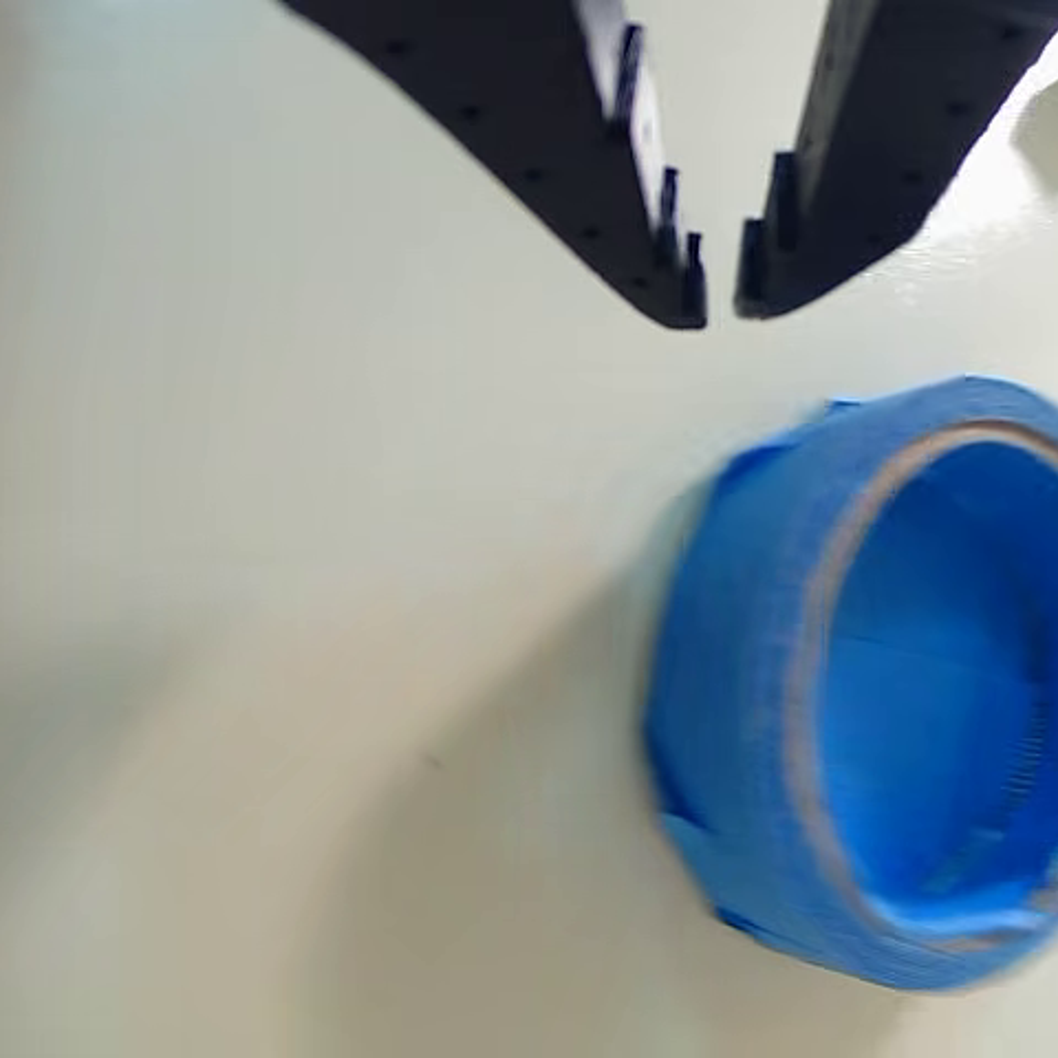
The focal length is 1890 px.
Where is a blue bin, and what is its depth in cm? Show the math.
Pixel: (915, 684)
Opposite edges: (823, 965), (994, 379)
Size in pixels = sqrt((994 - 823)^2 + (965 - 379)^2) = 610 px
Real size ≈ 5.9 cm
Depth = focal length * real size / size in pixels = 1890 * 5.9 / 610 = 18.3 cm
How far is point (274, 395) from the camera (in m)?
0.149
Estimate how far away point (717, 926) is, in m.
0.179
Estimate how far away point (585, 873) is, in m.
0.170
